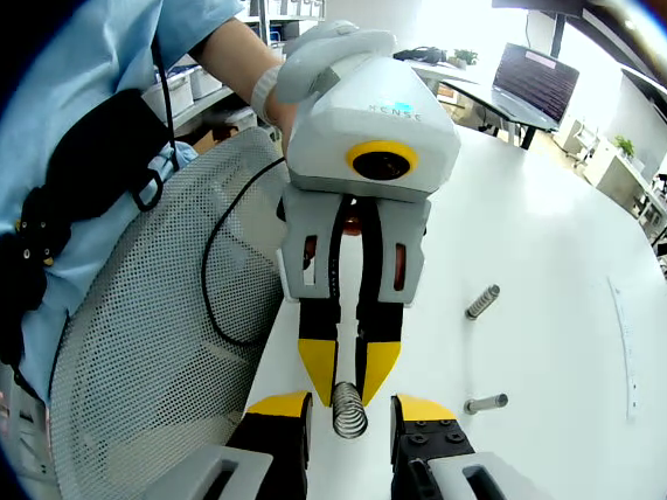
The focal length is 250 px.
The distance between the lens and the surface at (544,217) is 351 mm.
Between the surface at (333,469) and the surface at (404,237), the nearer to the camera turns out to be the surface at (404,237).
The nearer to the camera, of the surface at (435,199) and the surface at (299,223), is the surface at (299,223).
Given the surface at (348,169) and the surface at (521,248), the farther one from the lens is the surface at (521,248).
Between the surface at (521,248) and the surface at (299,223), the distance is 351 mm.
